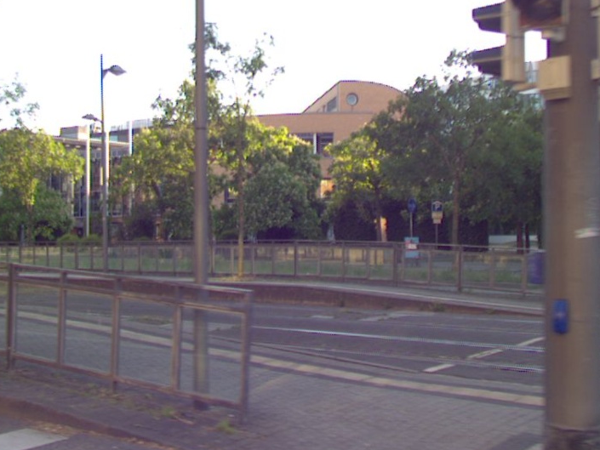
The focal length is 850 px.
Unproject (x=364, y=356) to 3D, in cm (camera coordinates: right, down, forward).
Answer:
(75, 150, 1010)

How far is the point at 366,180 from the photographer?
149 feet

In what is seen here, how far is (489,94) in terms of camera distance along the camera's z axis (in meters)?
31.0

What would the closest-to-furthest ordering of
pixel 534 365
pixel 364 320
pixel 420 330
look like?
pixel 534 365, pixel 420 330, pixel 364 320

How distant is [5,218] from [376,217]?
31223 mm

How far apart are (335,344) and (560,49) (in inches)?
259

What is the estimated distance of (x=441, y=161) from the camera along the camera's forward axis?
31342mm

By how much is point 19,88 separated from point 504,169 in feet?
53.6

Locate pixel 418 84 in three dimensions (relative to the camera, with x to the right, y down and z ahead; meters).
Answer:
(4.13, -4.81, 30.15)

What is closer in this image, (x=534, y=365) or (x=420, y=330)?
(x=534, y=365)

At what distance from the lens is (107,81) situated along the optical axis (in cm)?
2535

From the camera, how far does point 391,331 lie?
1279cm

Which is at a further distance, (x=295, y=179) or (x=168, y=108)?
(x=295, y=179)

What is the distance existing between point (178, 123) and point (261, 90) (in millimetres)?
16323

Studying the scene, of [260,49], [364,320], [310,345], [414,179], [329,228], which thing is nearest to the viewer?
[310,345]

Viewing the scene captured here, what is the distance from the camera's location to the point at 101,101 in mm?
24853

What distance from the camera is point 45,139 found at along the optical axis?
4424cm

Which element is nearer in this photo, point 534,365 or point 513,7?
point 513,7

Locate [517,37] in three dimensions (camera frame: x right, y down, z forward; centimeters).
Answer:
(132, -111, 527)

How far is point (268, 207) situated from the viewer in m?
46.9

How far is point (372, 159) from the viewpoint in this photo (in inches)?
1829

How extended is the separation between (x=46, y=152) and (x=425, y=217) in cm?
2047

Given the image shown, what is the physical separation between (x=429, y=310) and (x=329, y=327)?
2808 mm
